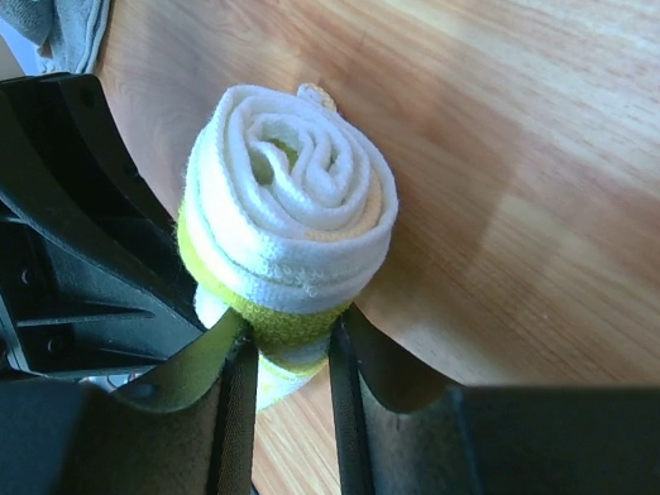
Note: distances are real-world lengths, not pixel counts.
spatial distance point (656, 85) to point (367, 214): 6 centimetres
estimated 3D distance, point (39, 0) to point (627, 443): 38 centimetres
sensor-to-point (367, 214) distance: 11 centimetres
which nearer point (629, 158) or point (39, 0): point (629, 158)
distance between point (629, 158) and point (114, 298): 15 centimetres
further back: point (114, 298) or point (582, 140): point (114, 298)
